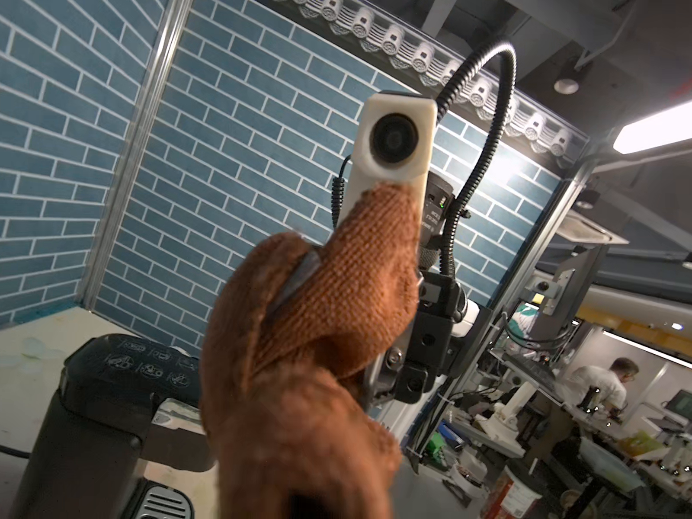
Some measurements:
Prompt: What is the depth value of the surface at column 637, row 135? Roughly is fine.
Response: 0.70 meters.

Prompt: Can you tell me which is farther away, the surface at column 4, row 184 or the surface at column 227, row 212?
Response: The surface at column 227, row 212.

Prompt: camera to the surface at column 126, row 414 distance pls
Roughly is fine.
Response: 0.25 meters.

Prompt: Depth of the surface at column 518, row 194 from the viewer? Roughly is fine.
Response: 0.85 meters.

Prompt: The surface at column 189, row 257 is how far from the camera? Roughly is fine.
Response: 0.75 meters.

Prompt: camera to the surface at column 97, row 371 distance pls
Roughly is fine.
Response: 0.26 meters.

